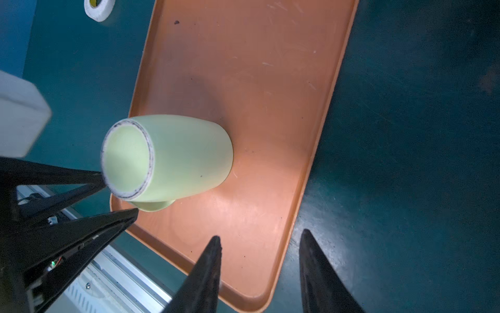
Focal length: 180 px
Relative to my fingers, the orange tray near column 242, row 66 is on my left.
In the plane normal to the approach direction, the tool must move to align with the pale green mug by 67 millimetres left and 20 millimetres up.
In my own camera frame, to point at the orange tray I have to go up.
